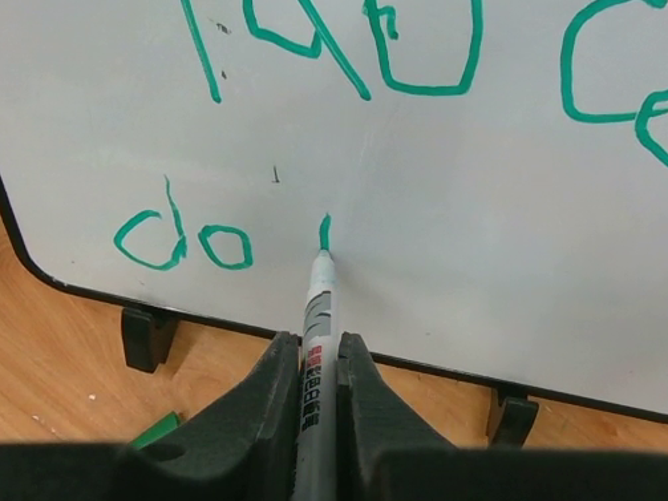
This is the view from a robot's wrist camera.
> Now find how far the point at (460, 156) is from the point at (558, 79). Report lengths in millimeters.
35 millimeters
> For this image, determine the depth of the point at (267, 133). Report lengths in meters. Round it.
0.18 meters
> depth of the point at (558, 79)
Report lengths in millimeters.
155 millimeters
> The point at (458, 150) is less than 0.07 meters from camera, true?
no
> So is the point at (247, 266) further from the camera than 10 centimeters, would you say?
yes
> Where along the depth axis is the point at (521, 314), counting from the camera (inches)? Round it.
8 inches
